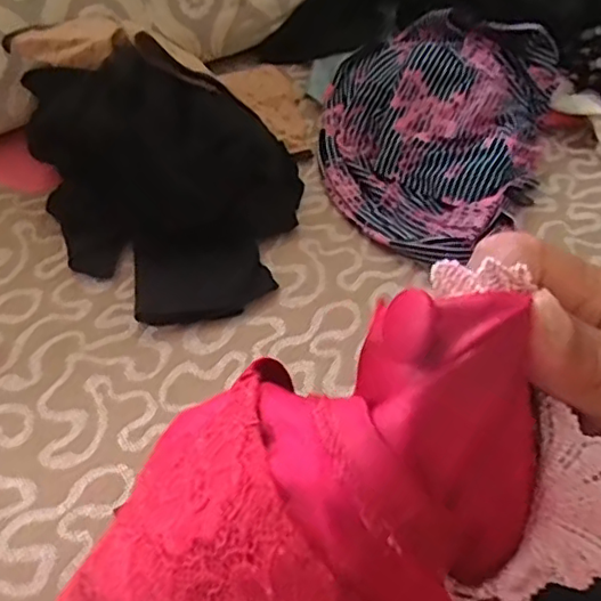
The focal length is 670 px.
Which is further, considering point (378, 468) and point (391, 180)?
point (391, 180)

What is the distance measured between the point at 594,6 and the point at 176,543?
79.1cm

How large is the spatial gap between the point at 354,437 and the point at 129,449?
38.3 cm

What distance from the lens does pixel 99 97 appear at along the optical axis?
1.904ft

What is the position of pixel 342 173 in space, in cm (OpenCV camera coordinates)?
(4.3, -13.1, 69.3)

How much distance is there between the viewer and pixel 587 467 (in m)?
0.178

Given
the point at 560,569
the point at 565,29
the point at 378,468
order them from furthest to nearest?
the point at 565,29
the point at 560,569
the point at 378,468

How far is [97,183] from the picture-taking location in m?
0.602

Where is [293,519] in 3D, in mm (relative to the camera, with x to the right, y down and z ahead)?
(-2, 53, 162)

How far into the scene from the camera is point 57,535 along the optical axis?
46.4cm

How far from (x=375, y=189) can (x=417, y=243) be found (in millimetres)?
90

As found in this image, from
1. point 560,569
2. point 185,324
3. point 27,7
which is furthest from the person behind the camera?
point 27,7

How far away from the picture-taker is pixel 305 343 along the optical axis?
56.8 centimetres

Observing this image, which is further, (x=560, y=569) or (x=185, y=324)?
(x=185, y=324)

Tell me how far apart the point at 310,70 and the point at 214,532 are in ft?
2.440

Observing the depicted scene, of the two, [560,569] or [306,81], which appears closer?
[560,569]

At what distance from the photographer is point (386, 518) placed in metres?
0.153

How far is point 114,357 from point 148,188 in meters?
0.156

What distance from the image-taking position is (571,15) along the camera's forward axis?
76.3cm

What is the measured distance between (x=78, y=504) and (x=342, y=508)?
1.239 ft

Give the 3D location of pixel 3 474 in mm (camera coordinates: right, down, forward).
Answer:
(-220, 129, 487)

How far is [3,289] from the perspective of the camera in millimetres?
592

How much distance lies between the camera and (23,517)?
0.470 m
